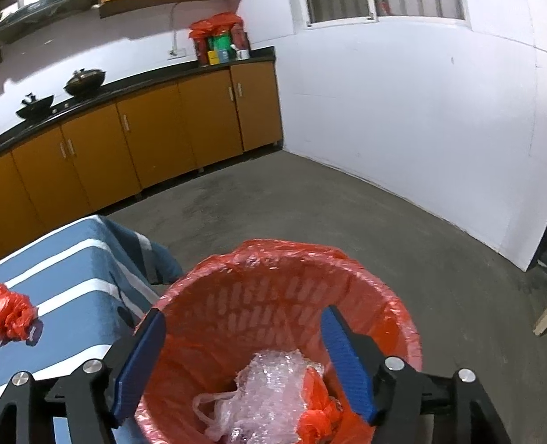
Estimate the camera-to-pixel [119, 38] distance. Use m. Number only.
1.51
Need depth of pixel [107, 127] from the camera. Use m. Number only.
1.35
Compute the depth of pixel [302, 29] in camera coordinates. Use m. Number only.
1.45
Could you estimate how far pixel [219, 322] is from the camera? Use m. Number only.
0.34
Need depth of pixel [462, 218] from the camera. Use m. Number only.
1.09
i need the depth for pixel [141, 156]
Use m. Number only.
1.57
